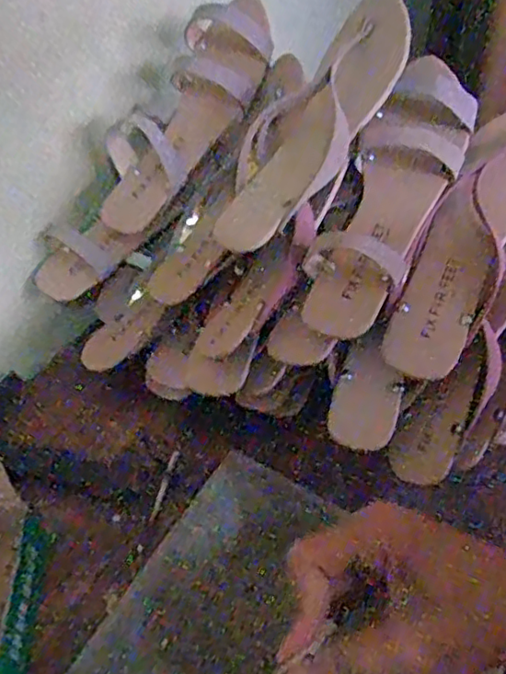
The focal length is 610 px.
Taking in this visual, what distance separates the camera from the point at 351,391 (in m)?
0.456

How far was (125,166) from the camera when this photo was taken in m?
0.532

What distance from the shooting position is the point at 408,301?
0.431 metres

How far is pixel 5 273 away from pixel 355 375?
307 mm

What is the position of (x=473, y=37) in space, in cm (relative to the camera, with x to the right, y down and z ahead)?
(15.6, -21.2, 41.6)

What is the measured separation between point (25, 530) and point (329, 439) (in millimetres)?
231

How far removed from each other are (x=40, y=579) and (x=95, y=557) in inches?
1.46

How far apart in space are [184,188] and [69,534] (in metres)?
0.288

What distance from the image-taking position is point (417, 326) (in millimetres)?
428

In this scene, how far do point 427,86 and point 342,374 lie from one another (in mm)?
217

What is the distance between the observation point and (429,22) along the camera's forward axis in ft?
1.410

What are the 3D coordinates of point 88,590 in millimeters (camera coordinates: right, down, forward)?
(-113, 180, 453)

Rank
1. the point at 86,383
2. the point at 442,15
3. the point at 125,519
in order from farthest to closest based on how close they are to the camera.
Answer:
the point at 86,383
the point at 125,519
the point at 442,15

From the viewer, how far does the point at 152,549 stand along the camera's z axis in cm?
46.6

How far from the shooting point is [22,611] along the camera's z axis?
44.3cm

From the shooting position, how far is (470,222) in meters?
0.428

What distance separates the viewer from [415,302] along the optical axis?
430 millimetres

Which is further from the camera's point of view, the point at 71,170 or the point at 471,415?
the point at 71,170

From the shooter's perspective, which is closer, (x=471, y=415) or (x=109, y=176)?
(x=471, y=415)

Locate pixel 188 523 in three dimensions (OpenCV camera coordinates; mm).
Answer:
(-46, 141, 471)

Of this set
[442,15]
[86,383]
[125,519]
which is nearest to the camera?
[442,15]

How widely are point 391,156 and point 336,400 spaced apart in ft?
0.613
